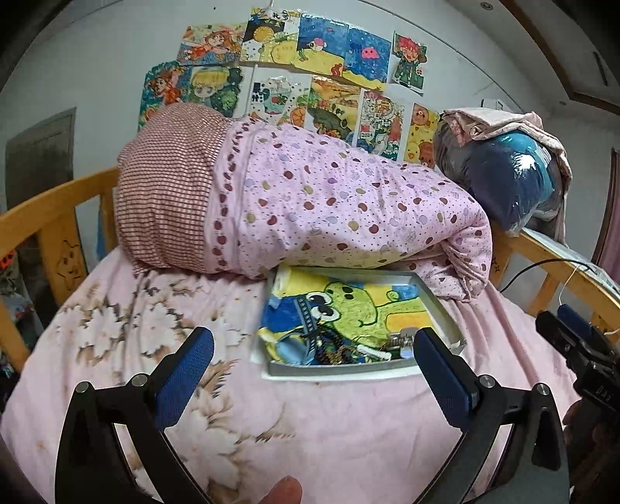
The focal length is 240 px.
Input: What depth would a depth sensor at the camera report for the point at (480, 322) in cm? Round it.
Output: 44
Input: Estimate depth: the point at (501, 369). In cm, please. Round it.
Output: 31
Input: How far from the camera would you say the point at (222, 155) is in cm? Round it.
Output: 43
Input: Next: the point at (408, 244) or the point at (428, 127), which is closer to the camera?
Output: point at (408, 244)
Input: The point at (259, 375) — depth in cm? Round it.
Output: 30
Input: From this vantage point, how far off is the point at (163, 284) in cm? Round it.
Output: 42
